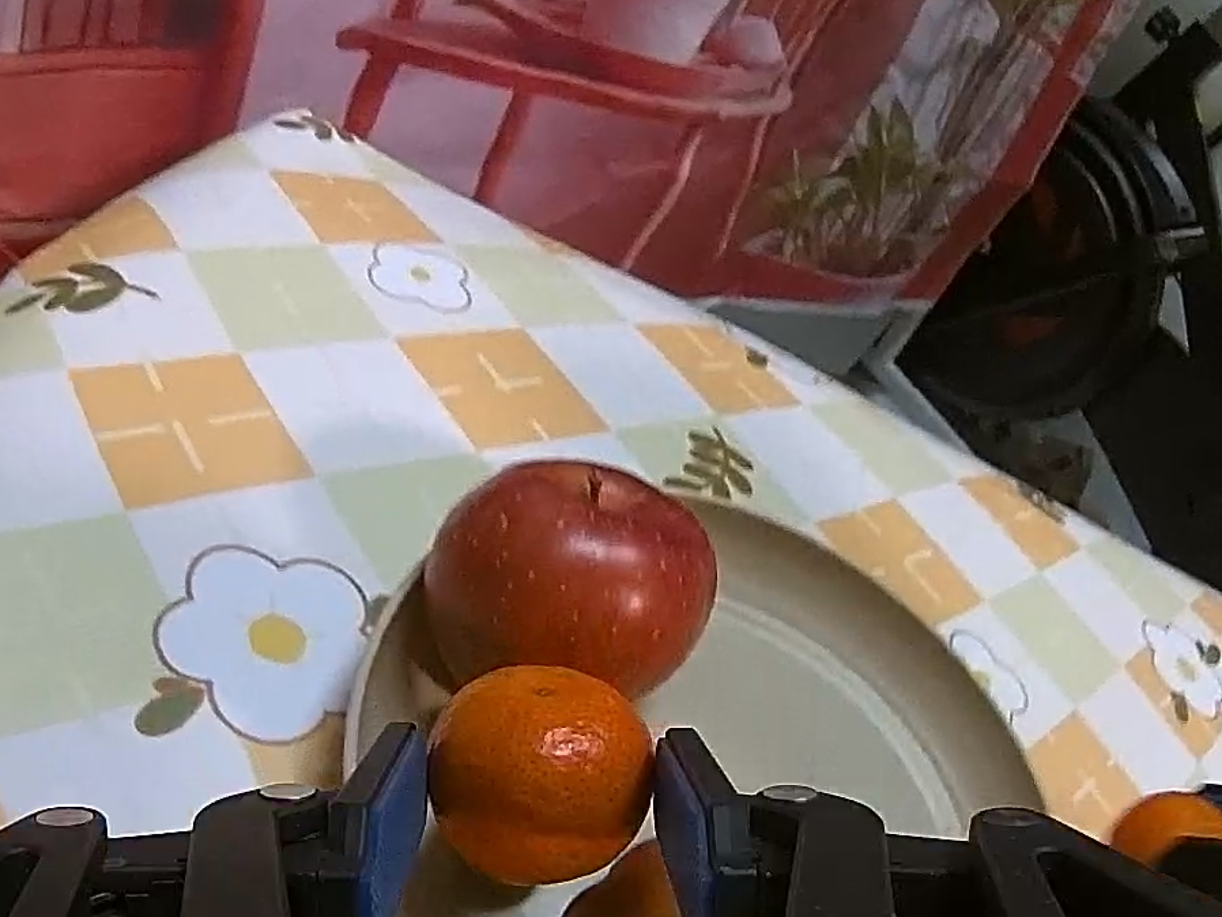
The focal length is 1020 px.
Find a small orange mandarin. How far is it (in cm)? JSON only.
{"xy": [540, 770], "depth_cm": 14.5}
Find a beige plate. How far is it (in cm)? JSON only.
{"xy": [843, 663], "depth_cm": 29.0}
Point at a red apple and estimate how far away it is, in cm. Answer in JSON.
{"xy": [573, 574], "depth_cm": 20.3}
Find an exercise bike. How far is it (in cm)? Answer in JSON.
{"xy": [1215, 338], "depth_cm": 109.0}
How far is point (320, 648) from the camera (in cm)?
23.9
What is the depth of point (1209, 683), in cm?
39.3
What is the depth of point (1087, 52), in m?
1.027
